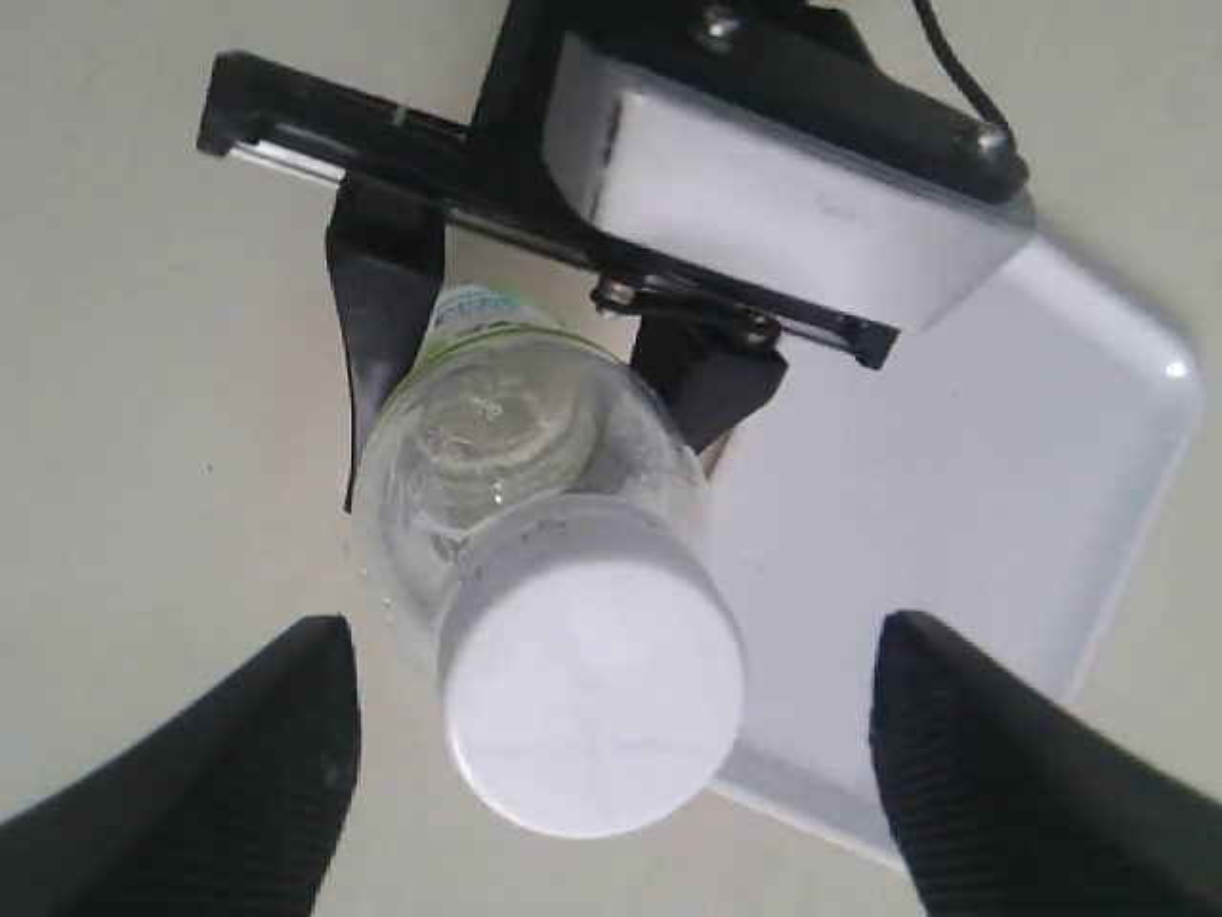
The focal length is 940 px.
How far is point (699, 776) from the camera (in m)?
0.12
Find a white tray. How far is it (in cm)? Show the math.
Pixel: (978, 482)
Edges: (786, 819), (1048, 246)
Span in pixels = sqrt((1048 - 786)^2 + (819 - 246)^2) = 630 px
True span: about 26.8 cm
Distance from the camera = focal length * true span / span in pixels = 940 * 26.8 / 630 = 40.0 cm
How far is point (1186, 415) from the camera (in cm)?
45.4
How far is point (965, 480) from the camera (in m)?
0.41
